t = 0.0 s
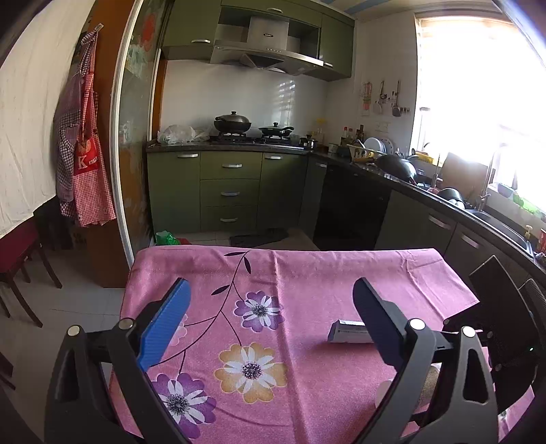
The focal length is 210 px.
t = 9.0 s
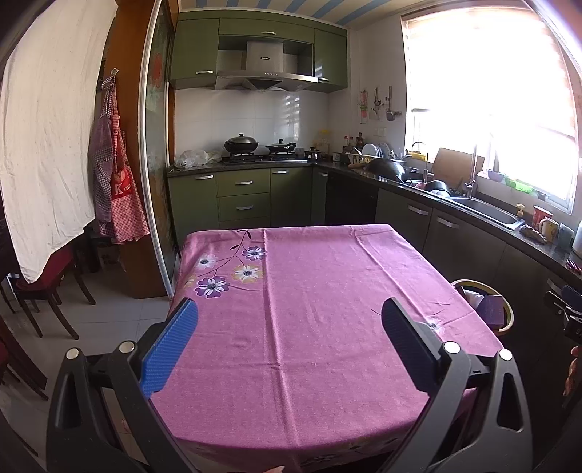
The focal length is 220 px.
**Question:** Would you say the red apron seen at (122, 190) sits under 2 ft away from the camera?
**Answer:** nope

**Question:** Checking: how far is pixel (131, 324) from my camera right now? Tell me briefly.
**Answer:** Pixel (131, 324) sits about 3.6 ft away.

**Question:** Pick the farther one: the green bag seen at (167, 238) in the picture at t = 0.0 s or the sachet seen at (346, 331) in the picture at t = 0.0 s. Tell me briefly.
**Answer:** My answer is the green bag.

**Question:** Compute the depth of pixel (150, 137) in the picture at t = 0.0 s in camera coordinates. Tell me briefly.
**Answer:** Depth: 4.5 ft.

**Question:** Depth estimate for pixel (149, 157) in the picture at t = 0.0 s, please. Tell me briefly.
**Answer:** It's 4.1 ft away.

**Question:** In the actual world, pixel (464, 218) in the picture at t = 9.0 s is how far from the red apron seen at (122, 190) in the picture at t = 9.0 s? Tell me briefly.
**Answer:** That's roughly 5.5 ft.

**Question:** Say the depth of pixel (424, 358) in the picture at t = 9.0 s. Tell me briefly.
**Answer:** I'd say 0.2 ft.

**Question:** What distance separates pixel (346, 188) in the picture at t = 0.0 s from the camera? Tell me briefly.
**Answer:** About 4.1 ft from the camera.

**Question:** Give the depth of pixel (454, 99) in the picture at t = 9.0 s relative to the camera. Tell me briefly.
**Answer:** About 3.4 ft from the camera.

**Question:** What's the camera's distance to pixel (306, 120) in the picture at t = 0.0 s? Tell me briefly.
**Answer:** Depth: 6.7 ft.

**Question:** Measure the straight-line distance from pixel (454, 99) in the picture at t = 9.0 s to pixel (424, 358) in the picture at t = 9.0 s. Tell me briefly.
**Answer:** I get 6.0 ft.

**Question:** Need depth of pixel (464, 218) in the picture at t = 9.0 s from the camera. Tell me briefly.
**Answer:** The camera is 2.3 ft from pixel (464, 218) in the picture at t = 9.0 s.

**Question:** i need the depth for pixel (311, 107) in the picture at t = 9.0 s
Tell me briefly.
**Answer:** The depth is 7.3 ft.

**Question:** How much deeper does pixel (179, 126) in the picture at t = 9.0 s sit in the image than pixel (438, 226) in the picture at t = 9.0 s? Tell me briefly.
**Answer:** Pixel (179, 126) in the picture at t = 9.0 s is 3.2 ft farther back.

